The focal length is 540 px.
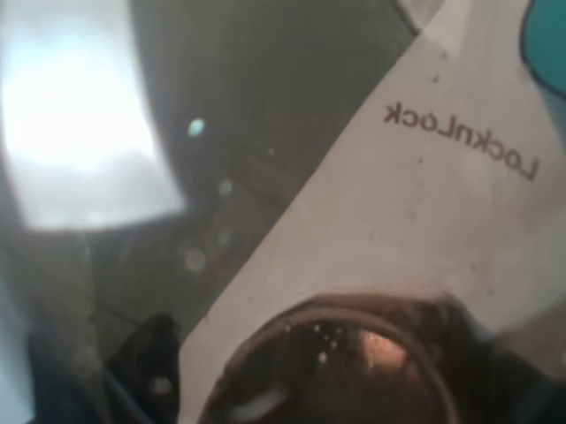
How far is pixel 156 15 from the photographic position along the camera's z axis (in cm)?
38.5
